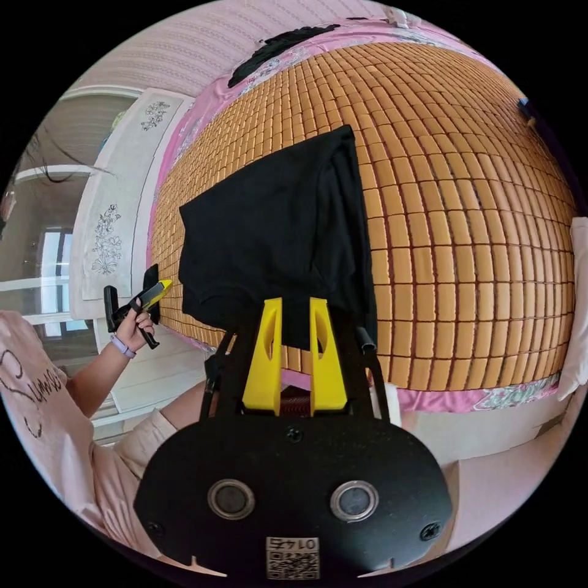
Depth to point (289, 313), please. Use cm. Point (289, 313) sits about 25 centimeters away.
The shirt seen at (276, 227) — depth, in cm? The camera is 25 centimeters from the shirt seen at (276, 227).
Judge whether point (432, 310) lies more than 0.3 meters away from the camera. no
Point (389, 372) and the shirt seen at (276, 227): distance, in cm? Looks like 25 centimeters.
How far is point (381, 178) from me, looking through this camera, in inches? It's 7 inches away.
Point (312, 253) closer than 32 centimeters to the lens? yes
